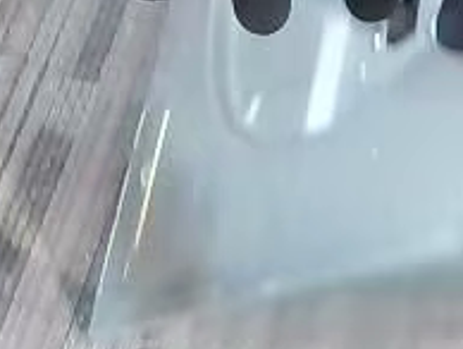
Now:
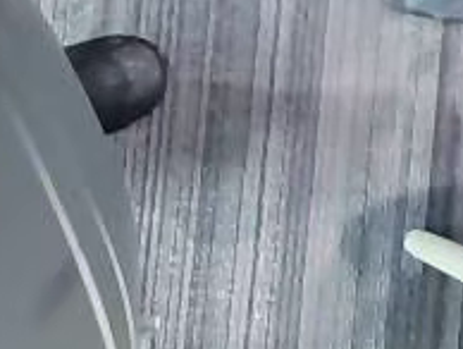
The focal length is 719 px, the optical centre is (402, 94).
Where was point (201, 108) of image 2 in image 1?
out of view
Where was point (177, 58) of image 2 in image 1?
out of view
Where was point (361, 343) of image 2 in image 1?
out of view
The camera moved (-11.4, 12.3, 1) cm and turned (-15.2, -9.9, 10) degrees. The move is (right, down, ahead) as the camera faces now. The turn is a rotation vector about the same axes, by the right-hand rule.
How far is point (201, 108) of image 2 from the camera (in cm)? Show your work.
In image 1: out of view, so can't triangulate
Depth by eye ~ 57.4 cm
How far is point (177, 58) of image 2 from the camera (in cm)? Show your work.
In image 1: out of view, so can't triangulate
Depth by eye ~ 57.2 cm
